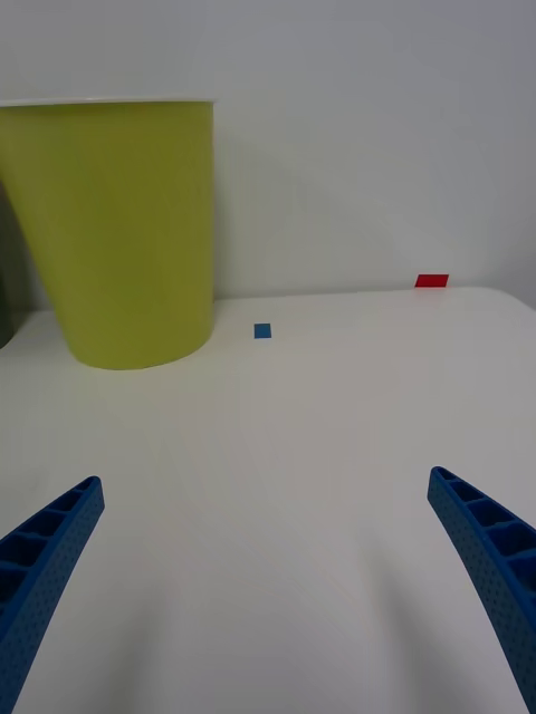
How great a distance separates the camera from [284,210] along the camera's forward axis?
0.538 metres

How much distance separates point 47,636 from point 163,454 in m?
0.133

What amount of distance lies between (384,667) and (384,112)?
513mm

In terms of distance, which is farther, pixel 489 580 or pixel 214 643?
pixel 214 643

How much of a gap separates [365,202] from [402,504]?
39.2 cm

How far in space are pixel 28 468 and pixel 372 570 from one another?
0.798 feet

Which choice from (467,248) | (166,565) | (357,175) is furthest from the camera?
(467,248)

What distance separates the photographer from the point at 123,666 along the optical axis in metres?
0.197

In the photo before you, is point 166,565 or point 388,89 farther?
point 388,89

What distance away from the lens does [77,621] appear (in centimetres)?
21.5

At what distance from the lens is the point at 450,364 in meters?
0.425

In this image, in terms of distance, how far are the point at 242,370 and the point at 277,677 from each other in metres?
0.266

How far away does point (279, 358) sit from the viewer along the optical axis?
1.450 feet

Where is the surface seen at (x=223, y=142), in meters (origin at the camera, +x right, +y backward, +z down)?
(-0.048, -0.491, -0.243)

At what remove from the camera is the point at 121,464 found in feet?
1.027

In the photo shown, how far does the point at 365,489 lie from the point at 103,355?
27.6 cm

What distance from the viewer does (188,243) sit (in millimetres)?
404

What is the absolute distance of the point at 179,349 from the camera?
17.49 inches

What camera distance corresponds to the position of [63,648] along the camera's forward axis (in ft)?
0.669

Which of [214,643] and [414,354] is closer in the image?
[214,643]

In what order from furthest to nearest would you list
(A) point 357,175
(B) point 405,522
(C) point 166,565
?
1. (A) point 357,175
2. (B) point 405,522
3. (C) point 166,565

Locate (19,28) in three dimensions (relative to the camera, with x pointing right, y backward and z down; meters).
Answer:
(-0.240, -0.423, -0.321)

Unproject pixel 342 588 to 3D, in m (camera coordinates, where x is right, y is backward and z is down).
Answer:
(0.040, -0.227, 0.120)
